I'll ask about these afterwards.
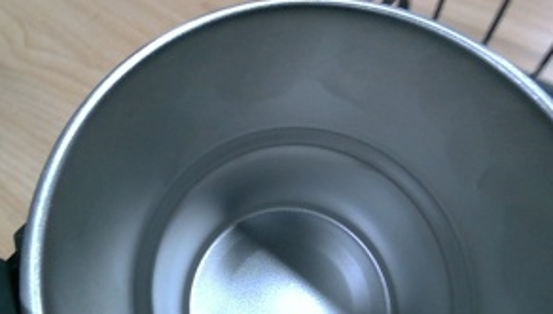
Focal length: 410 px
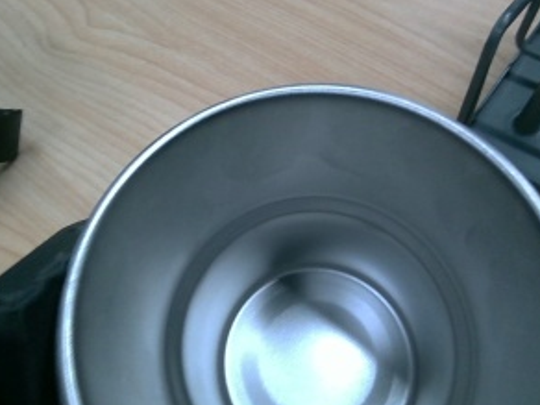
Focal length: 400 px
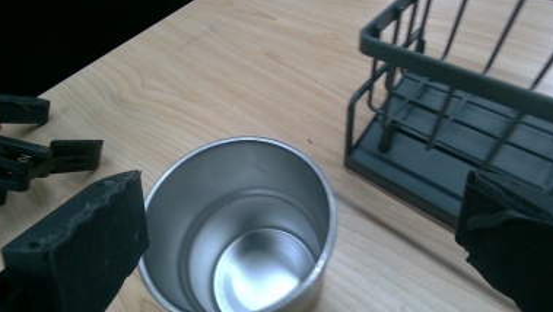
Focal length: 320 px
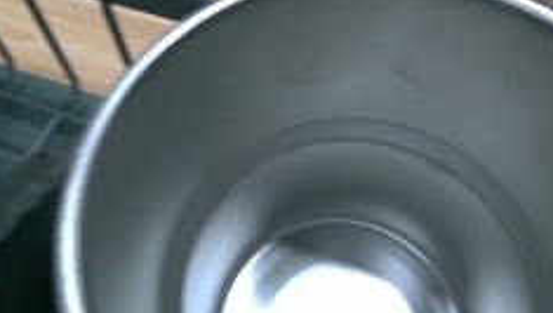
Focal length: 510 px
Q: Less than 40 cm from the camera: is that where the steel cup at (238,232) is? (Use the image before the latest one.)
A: Yes.
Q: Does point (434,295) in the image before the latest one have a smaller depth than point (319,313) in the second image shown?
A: No.
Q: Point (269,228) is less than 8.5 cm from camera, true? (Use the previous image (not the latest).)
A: No.
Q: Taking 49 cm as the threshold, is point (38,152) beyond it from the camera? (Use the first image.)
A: No.
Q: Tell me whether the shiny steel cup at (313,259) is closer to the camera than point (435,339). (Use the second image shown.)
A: No.
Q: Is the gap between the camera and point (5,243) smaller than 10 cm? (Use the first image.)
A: No.
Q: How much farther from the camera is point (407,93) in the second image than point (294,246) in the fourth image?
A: 7.0 cm.
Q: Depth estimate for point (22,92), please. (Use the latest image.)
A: 18.6 cm.
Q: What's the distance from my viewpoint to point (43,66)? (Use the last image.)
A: 24.3 cm.
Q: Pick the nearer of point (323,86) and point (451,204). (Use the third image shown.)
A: Point (451,204).
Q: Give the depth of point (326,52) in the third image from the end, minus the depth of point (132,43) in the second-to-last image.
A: -16.8 cm.
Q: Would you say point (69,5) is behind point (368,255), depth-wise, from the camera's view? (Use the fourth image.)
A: Yes.
